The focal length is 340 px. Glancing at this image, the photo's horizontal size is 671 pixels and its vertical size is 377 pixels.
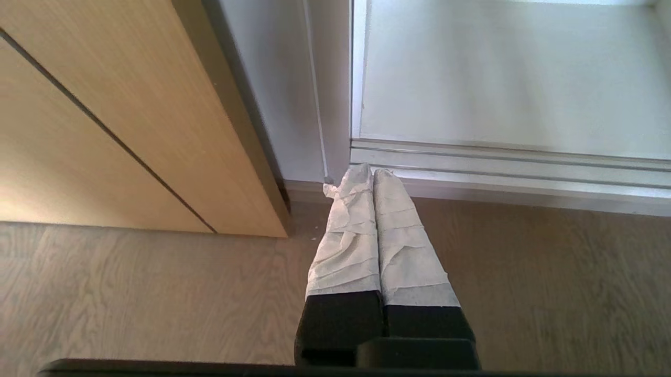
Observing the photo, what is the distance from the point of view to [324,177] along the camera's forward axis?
2.257ft

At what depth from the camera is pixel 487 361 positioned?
0.614m
